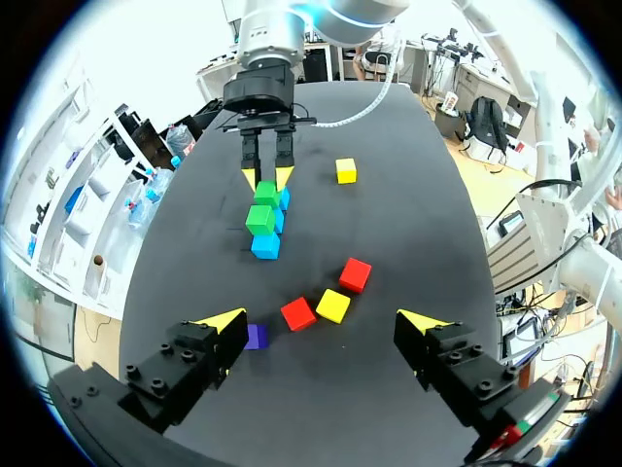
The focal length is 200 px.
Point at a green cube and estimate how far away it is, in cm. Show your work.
Location: (262, 219)
Edges: (246, 220), (275, 220)
Size in pixels = 275 - 246 = 29 px
Real size ≈ 3.9 cm
Distance = focal length × real size / size in pixels = 200 × 3.9 / 29 = 26.9 cm
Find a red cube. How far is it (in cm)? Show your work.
Location: (355, 274)
Edges: (349, 289), (361, 261)
Size in pixels = √((361 - 349)² + (289 - 261)²) = 30 px
Real size ≈ 3.6 cm
Distance = focal length × real size / size in pixels = 200 × 3.6 / 30 = 24.0 cm
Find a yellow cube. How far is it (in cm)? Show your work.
Location: (333, 305)
Edges: (320, 299), (345, 311)
Size in pixels = √((345 - 320)² + (311 - 299)²) = 28 px
Real size ≈ 3.1 cm
Distance = focal length × real size / size in pixels = 200 × 3.1 / 28 = 22.1 cm
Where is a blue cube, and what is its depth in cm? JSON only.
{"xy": [266, 245], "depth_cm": 26.5}
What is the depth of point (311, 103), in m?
0.508
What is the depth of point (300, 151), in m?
0.398
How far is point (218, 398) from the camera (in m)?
0.194
